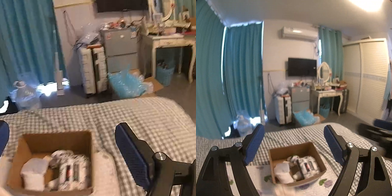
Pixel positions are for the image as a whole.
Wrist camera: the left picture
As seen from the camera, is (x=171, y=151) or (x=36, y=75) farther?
(x=36, y=75)

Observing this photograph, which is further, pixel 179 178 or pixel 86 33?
pixel 86 33

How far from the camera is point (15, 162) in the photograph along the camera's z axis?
37.0 centimetres

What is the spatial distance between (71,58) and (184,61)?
1.748 meters

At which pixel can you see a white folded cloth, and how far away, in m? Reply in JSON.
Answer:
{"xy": [33, 174], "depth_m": 0.381}

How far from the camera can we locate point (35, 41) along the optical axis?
1893 millimetres

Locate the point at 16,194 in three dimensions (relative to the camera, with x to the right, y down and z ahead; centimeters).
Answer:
(-23.1, 31.5, 37.8)

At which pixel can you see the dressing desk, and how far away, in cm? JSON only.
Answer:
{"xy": [170, 44], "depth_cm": 173.0}

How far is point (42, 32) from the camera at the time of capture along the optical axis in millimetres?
1873

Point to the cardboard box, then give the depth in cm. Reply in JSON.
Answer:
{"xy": [52, 166], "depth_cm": 45.8}

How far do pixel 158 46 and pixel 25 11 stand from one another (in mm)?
1751

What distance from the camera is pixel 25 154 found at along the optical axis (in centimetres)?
44.5

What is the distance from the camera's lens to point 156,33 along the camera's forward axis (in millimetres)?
1764

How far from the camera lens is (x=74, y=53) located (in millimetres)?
2051

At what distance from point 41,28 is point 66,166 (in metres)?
1.944

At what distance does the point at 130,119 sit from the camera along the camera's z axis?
624 mm

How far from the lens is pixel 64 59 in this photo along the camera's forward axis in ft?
6.857

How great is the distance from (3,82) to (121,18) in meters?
1.864

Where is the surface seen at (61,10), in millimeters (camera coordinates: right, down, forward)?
(-425, -1116, 1743)

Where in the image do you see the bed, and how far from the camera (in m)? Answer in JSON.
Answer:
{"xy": [151, 126], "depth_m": 0.573}

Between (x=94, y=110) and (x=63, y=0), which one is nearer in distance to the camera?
(x=94, y=110)
